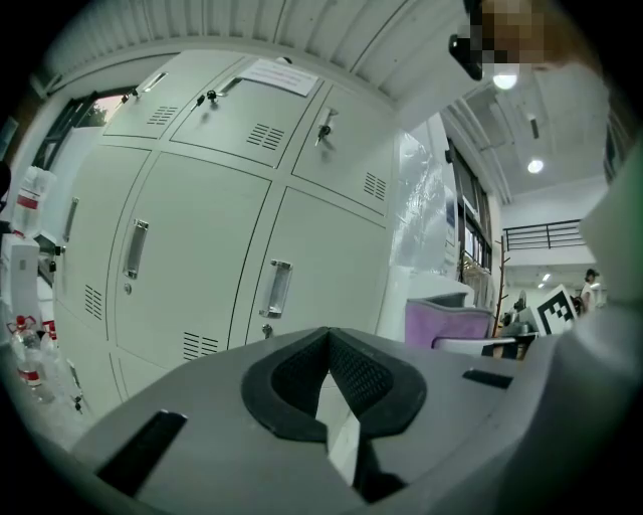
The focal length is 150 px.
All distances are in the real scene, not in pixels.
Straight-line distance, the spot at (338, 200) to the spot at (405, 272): 24 cm.
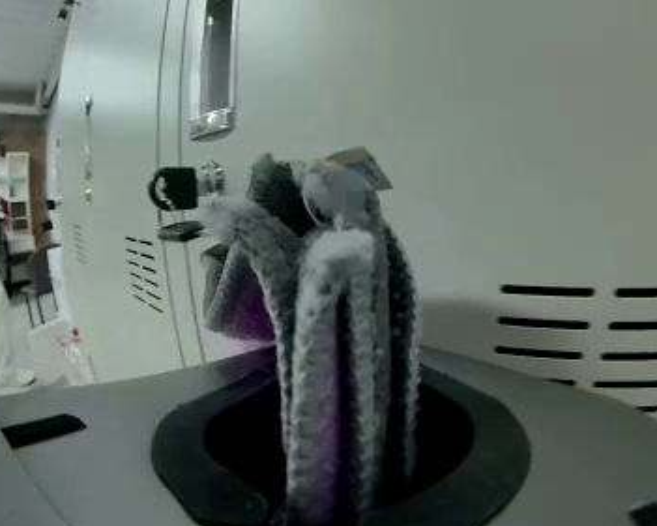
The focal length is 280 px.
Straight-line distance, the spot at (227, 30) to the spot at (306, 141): 9 cm.
